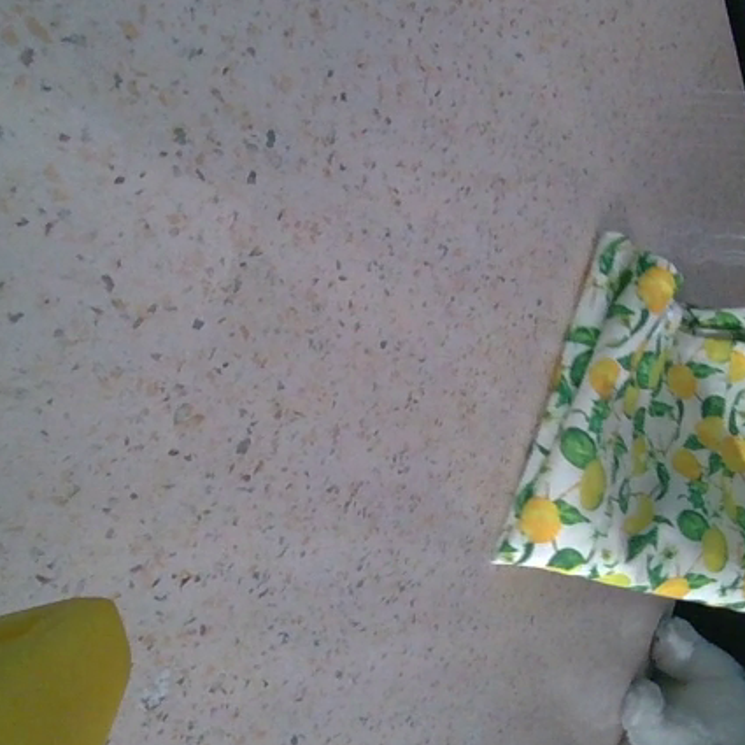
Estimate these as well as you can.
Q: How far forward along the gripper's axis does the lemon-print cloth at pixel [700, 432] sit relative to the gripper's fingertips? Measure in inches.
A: 11.5 inches
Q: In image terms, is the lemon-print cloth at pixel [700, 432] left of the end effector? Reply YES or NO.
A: NO
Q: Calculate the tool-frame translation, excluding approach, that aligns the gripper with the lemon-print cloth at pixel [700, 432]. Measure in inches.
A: right by 5.7 inches / down by 5.5 inches
